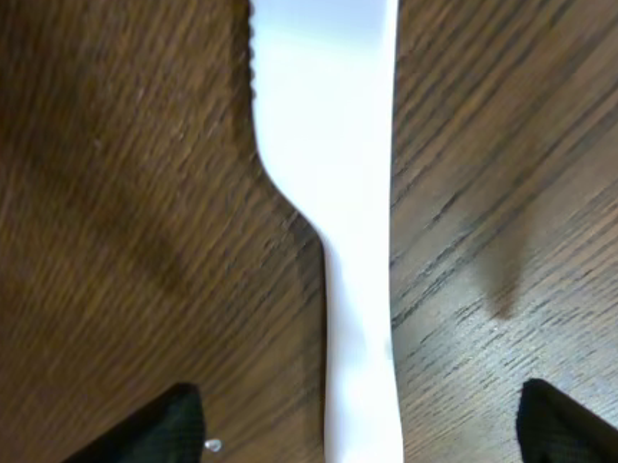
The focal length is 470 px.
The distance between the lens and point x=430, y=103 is 7.5 centimeters.
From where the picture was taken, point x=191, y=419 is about 9.2 centimeters away.
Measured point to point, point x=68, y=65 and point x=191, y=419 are 6.7 centimeters apart.
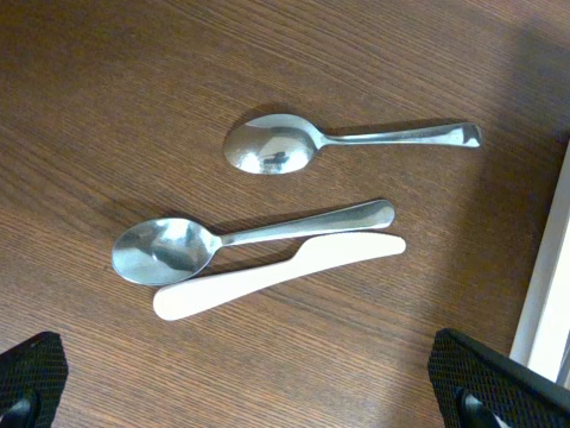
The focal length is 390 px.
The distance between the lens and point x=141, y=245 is 23.2 centimeters.
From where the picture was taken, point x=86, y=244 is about 23.8 centimeters away.
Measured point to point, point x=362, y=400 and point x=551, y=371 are 10.9 centimeters apart.
